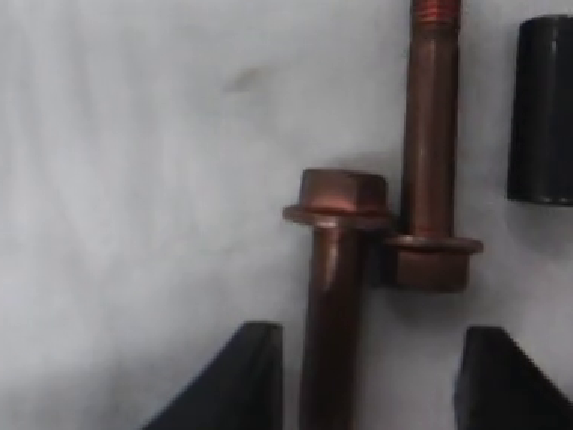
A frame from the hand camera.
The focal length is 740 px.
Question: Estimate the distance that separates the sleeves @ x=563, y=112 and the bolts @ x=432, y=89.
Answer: 24mm

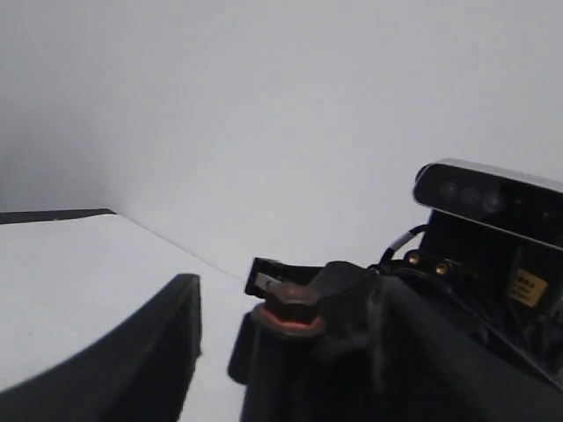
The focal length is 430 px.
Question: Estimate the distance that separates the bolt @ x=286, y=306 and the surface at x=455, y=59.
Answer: 577mm

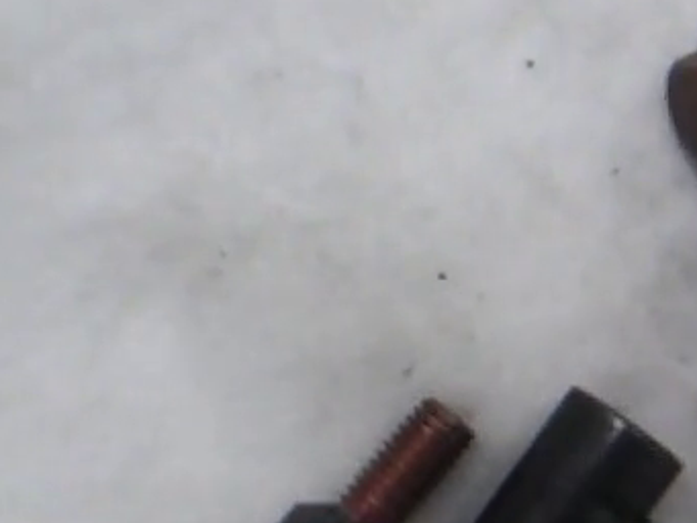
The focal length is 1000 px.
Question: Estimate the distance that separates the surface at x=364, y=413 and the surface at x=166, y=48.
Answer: 57mm

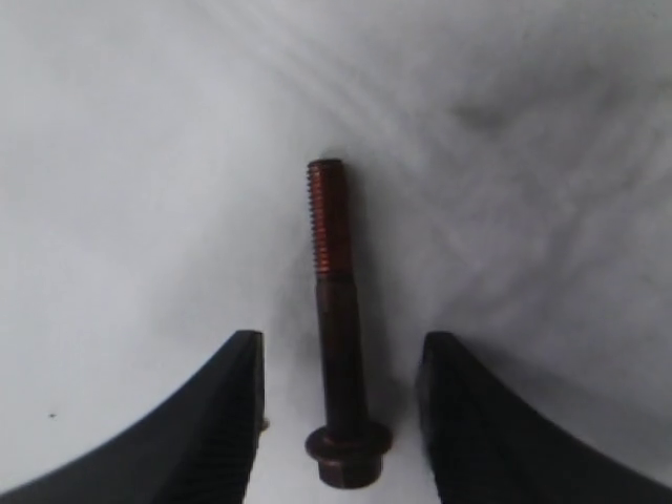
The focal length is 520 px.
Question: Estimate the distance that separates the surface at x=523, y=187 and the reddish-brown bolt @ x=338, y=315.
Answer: 51mm

